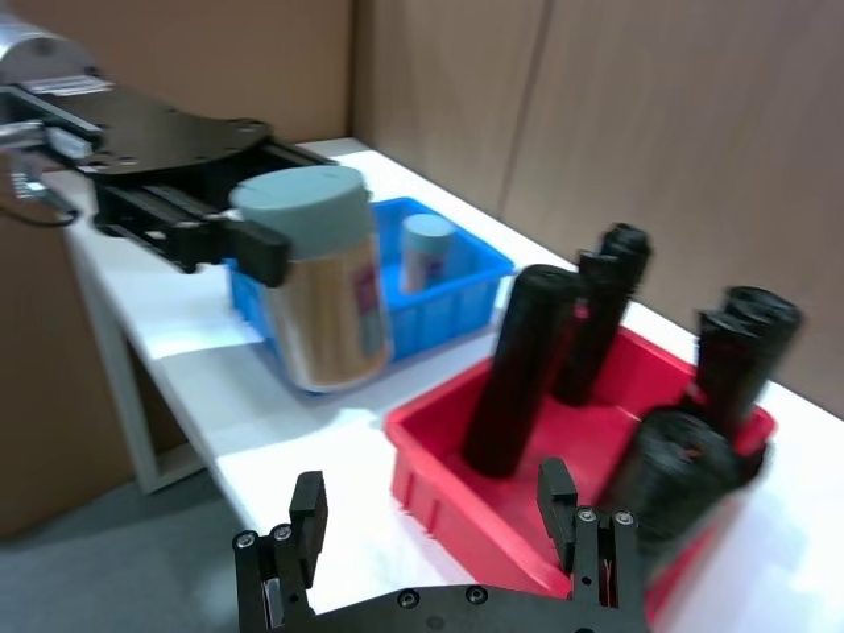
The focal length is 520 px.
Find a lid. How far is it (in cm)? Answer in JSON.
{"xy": [318, 205], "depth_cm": 17.3}
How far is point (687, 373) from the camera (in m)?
0.408
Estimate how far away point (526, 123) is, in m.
0.672
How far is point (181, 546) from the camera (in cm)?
94.6
